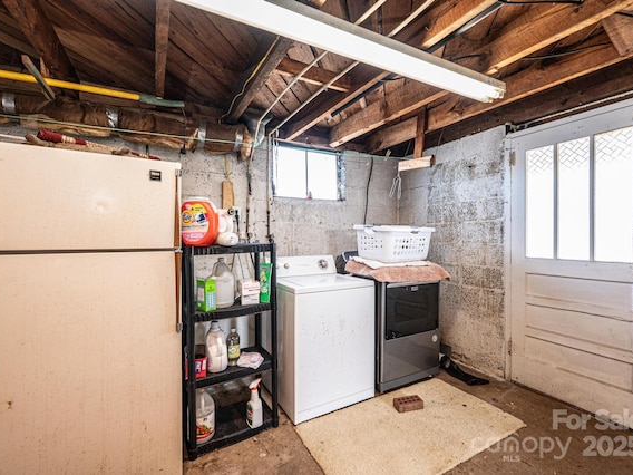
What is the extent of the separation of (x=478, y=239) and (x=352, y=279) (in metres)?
1.34

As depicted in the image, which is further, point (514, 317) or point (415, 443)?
point (514, 317)

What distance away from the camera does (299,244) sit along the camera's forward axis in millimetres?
2913

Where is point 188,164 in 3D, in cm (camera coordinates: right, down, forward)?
(-106, -60, 239)

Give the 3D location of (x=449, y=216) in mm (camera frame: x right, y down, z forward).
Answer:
(1374, -212, 3039)

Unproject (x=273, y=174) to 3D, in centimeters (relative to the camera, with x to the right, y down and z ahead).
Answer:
(-42, -60, 279)

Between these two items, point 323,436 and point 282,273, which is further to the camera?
point 282,273

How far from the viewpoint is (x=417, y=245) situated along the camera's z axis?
2.67 metres

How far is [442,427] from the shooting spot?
1.99 meters

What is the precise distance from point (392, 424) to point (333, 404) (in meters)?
0.43

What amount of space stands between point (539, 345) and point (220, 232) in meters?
2.62

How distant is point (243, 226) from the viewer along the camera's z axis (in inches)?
102

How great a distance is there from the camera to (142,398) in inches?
56.5

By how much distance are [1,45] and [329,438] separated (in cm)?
321

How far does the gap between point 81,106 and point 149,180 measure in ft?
3.42

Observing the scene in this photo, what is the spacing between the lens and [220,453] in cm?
175

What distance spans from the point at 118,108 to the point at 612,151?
3433 millimetres

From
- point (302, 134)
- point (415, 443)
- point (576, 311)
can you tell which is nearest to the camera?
point (415, 443)

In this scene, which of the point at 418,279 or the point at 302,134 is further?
the point at 302,134

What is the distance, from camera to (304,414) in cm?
205

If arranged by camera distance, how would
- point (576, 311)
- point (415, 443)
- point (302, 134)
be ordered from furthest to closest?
1. point (302, 134)
2. point (576, 311)
3. point (415, 443)

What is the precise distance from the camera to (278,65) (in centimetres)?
162

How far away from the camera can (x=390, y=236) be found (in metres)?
2.49
